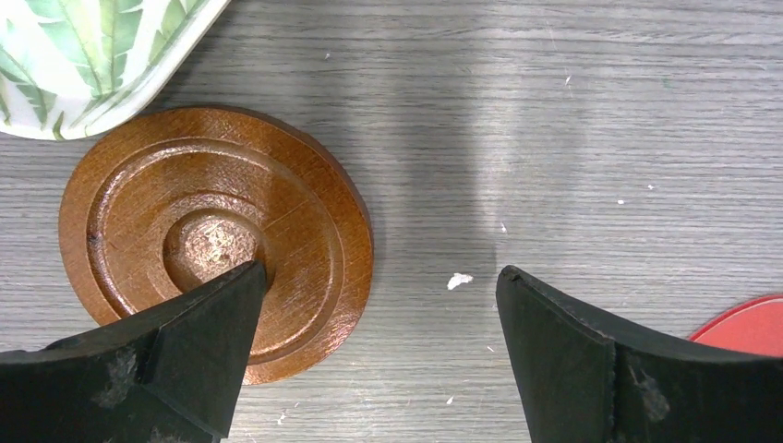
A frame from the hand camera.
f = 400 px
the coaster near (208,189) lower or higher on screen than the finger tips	higher
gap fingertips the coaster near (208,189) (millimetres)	67
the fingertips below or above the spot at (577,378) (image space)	above
